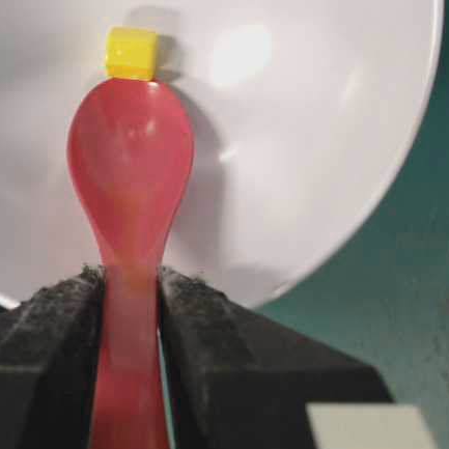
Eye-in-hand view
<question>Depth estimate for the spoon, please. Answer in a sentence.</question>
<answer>The spoon lies at roughly 7.4 inches from the camera.</answer>
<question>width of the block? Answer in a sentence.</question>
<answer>The estimated width of the block is 0.6 inches.</answer>
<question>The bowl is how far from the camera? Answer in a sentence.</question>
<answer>The depth of the bowl is 7.0 inches.</answer>
